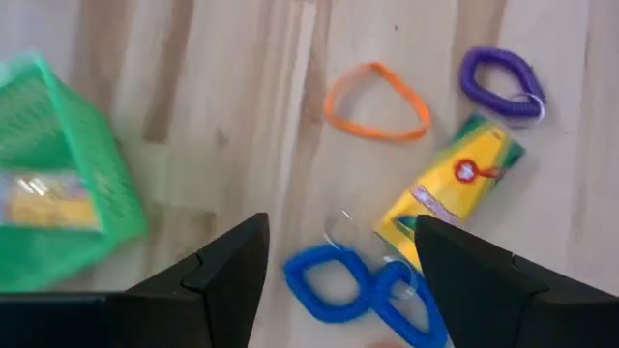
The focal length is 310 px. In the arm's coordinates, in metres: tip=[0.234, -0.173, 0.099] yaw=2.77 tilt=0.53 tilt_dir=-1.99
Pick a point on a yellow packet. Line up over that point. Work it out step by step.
Yellow packet: at (482, 153)
Where the gripper would land: (323, 232)
Offset right in the picture ≈ 0.095 m
Offset up in the picture ≈ 0.048 m
Picture right, in the arm's axes = (cos(yaw), sin(yaw)) = (cos(2.77), sin(2.77)) = (-0.932, 0.363)
Picture up, in the arm's axes = (-sin(yaw), cos(yaw)) = (-0.363, -0.932)
Move = offset right × picture right + offset up × picture up = 0.095 × (-0.932, 0.363) + 0.048 × (-0.363, -0.932) = (-0.106, -0.010) m
Target = tip + move = (0.234, -0.173) + (-0.106, -0.010) = (0.128, -0.183) m
Distance to move = √((-0.106)² + (-0.010)²) = 0.106 m
Lined up to begin with (within 0.02 m)? 0.106 ≥ 0.02, so no
